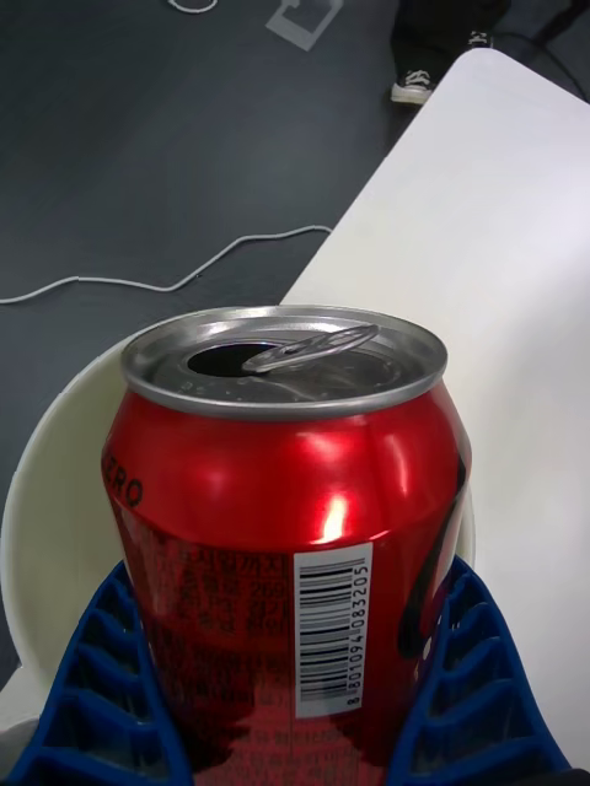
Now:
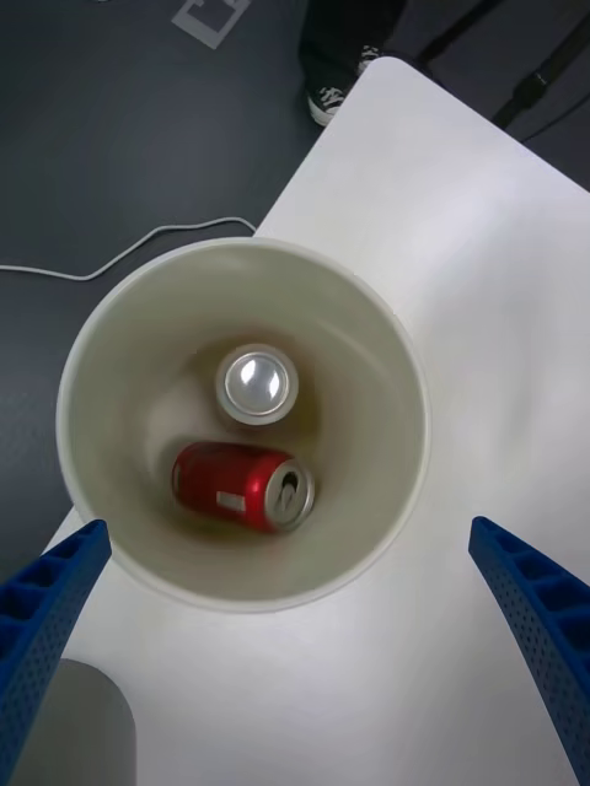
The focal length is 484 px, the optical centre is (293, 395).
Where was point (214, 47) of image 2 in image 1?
[307, 49]
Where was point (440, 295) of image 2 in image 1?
[526, 335]
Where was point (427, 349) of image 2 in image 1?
[504, 401]
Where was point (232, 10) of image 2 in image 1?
[329, 8]
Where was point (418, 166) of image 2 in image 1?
[508, 178]
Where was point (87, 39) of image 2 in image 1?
[183, 53]
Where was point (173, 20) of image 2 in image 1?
[268, 24]
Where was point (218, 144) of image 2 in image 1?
[305, 149]
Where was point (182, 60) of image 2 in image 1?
[273, 65]
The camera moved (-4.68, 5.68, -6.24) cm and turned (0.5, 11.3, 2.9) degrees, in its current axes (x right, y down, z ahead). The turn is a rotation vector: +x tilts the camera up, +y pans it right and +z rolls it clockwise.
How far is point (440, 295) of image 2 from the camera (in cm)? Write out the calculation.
Same point in image 1: (526, 335)
Lens distortion: small
With the camera's turn undone = (526, 335) rotated by (-0.5, -11.3, -2.9) degrees = (414, 335)
Parallax in y = 335 - 295 = 40 px
Pixels from centre = 335 - 395 = -60 px
Depth = (focal length * move down - pixels from centre * move ahead) / parallax = (484 * 5.68 - (-60) * (-6.24)) / 40 = (2749.12 - 374.4) / 40 = 2374.72 / 40 = 59.4 cm
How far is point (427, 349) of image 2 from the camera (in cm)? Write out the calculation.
Same point in image 1: (504, 401)
Lens distortion: small
With the camera's turn undone = (504, 401) rotated by (-0.5, -11.3, -2.9) degrees = (398, 397)
Parallax in y = 397 - 349 = 48 px
Pixels from centre = 397 - 395 = 2 px
Depth = (focal length * move down - pixels from centre * move ahead) / parallax = (484 * 5.68 - 2 * (-6.24)) / 48 = (2749.12 - (-12.48)) / 48 = 2761.6 / 48 = 57.5 cm
